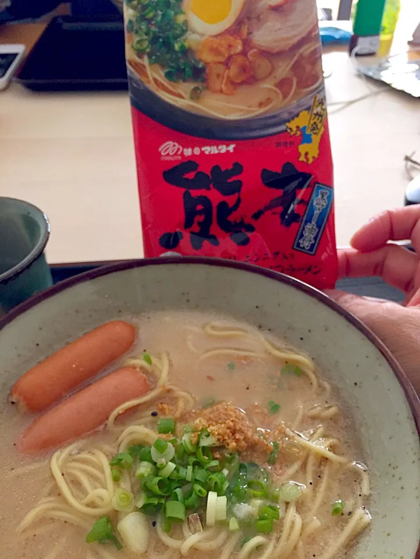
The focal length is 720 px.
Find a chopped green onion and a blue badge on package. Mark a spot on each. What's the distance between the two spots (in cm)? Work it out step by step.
Chopped green onion: pixel (102, 533), depth ≈ 34.1 cm
Blue badge on package: pixel (314, 219), depth ≈ 42.4 cm
Gap across the image ≈ 19.1 cm
Depth gap = 42.4 − 34.1 = 8.3 cm
Total distance = √(gap across the image² + depth gap²) = √(19.1² + 8.3²) = 20.8 cm
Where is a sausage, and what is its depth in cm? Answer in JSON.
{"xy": [83, 411], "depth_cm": 37.8}
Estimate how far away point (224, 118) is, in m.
0.394
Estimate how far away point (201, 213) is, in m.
0.417
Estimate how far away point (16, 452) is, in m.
0.370
